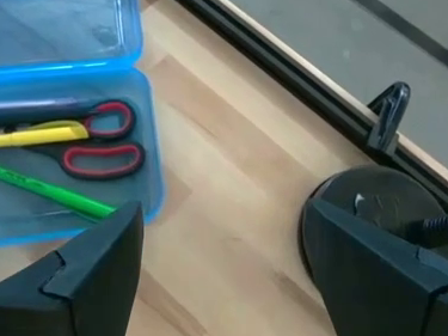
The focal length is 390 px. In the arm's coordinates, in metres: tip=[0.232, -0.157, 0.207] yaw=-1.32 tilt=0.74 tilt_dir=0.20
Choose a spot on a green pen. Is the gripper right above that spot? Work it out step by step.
Green pen: pixel (43, 185)
Spot straight below the gripper: (196, 280)
Error right in the image ≈ -0.126 m
Error up in the image ≈ 0.072 m
Image right, in the arm's axes = (cos(yaw), sin(yaw)) = (cos(-1.32), sin(-1.32)) = (0.248, -0.969)
Image up, in the arm's axes = (-sin(yaw), cos(yaw)) = (0.969, 0.248)
Move = error right × image right + error up × image up = -0.126 × (0.248, -0.969) + 0.072 × (0.969, 0.248) = (0.039, 0.140) m
Goal = tip + move = (0.232, -0.157) + (0.039, 0.140) = (0.271, -0.017) m
Length of the move = √(0.039² + 0.140²) = 0.145 m
Lined up (within 0.02 m)? 0.145 ≥ 0.02, so no
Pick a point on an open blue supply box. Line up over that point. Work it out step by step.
Open blue supply box: pixel (12, 121)
Spot straight below the gripper: (196, 280)
Error right in the image ≈ -0.162 m
Error up in the image ≈ 0.129 m
Image right, in the arm's axes = (cos(yaw), sin(yaw)) = (cos(-1.32), sin(-1.32)) = (0.248, -0.969)
Image up, in the arm's axes = (-sin(yaw), cos(yaw)) = (0.969, 0.248)
Move = error right × image right + error up × image up = -0.162 × (0.248, -0.969) + 0.129 × (0.969, 0.248) = (0.085, 0.189) m
Goal = tip + move = (0.232, -0.157) + (0.085, 0.189) = (0.317, 0.032) m
Length of the move = √(0.085² + 0.189²) = 0.207 m
Already lined up (within 0.02 m)? 0.207 ≥ 0.02, so no
